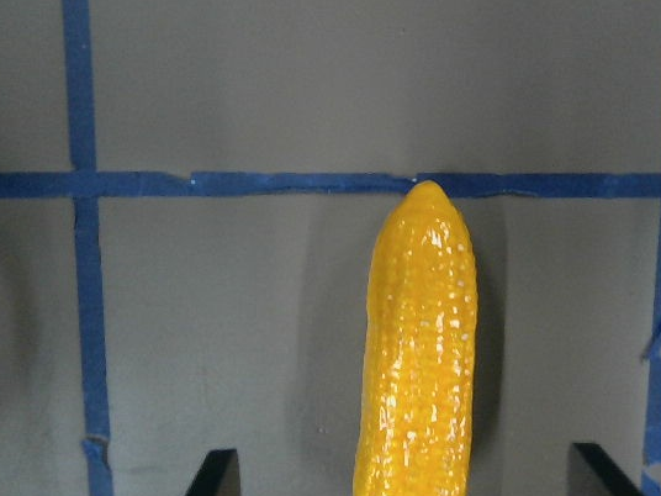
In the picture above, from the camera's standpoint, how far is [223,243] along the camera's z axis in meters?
0.229

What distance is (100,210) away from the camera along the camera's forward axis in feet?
0.747

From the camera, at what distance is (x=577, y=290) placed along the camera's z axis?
0.228 m

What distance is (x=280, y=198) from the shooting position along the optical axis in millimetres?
226

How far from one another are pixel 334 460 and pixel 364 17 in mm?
179

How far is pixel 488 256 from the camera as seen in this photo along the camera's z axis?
22.7cm

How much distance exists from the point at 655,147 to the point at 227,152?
169mm

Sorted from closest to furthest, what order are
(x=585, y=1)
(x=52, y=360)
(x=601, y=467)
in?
(x=601, y=467) < (x=585, y=1) < (x=52, y=360)

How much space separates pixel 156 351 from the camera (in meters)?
0.235

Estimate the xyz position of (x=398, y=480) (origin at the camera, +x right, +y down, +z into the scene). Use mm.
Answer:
(24, 82, 200)

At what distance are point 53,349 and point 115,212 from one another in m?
0.062

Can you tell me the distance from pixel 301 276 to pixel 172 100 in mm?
84

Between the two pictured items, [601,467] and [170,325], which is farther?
[170,325]

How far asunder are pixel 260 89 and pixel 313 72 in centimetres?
2.1

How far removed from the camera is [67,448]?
9.50 inches

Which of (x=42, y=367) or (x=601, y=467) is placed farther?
(x=42, y=367)

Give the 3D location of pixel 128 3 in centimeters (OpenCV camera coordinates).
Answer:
(-7.5, -9.1, 21.6)

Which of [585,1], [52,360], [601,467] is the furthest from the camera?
[52,360]

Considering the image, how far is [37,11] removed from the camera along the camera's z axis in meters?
0.218

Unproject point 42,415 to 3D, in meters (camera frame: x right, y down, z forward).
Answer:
(-0.118, 0.069, 0.240)

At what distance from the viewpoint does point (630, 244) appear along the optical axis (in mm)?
225

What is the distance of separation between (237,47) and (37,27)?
74 millimetres

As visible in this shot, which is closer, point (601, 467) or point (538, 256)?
point (601, 467)
